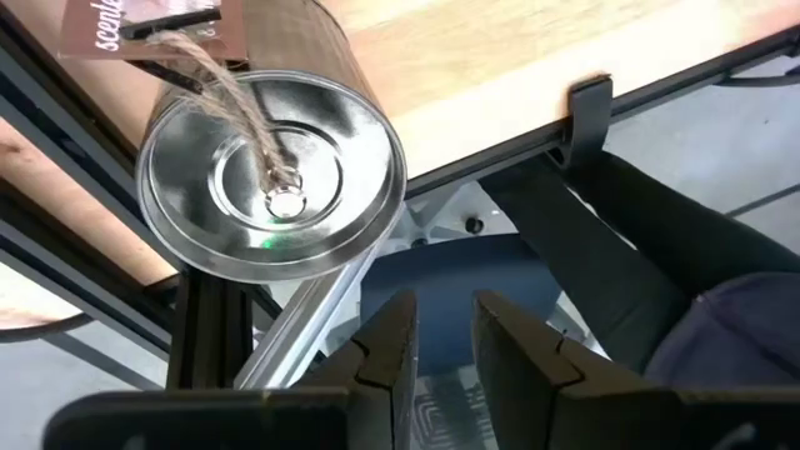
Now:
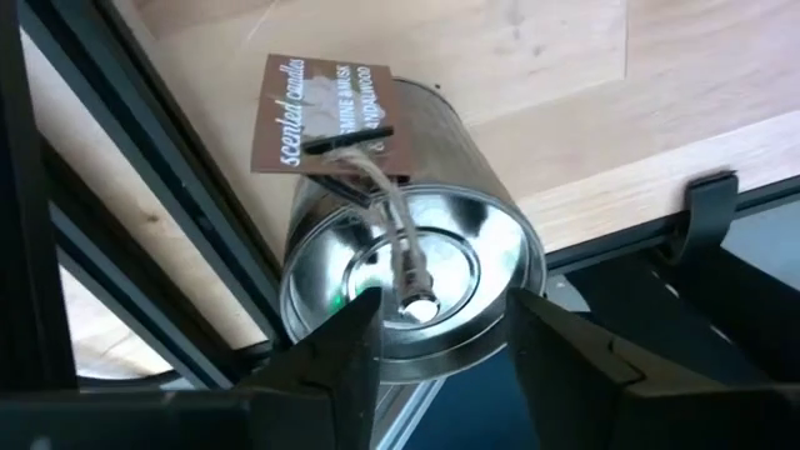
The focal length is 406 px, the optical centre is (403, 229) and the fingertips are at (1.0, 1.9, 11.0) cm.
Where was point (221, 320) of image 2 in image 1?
[125, 257]
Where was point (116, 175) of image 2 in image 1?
out of view
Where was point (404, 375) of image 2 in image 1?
[293, 275]
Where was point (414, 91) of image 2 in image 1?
out of view
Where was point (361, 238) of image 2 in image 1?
[217, 135]
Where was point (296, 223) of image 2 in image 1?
[148, 124]
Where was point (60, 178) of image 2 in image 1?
out of view
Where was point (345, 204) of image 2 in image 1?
[182, 94]
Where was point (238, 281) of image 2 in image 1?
[130, 213]
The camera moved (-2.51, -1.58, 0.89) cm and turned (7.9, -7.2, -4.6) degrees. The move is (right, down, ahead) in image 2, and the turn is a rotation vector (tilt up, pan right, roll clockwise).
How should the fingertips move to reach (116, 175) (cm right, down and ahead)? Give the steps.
Same point in image 1: out of view, so can't triangulate
Estimated depth ~ 17.1 cm
Right of the camera = (x - centre x) * depth / focal length = (116 - 403) * 17.1 / 406 = -12.1 cm
Down from the camera = (y - centre y) * depth / focal length = (175 - 229) * 17.1 / 406 = -2.3 cm
Offset = (right, down, depth) - fingertips = (-12.1, -2.3, 17.1) - (1.0, 1.9, 11.0) = (-13.1, -4.2, 6.1) cm
Between the fingers? no
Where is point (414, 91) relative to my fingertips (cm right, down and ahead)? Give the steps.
Same point in image 1: out of view, so can't triangulate
Estimated depth ~ 16.3 cm
Right of the camera = (x - centre x) * depth / focal length = (414 - 403) * 16.3 / 406 = 0.4 cm
Down from the camera = (y - centre y) * depth / focal length = (91 - 229) * 16.3 / 406 = -5.5 cm
Offset = (right, down, depth) - fingertips = (0.4, -5.5, 16.3) - (1.0, 1.9, 11.0) = (-0.6, -7.4, 5.3) cm
Between the fingers? no
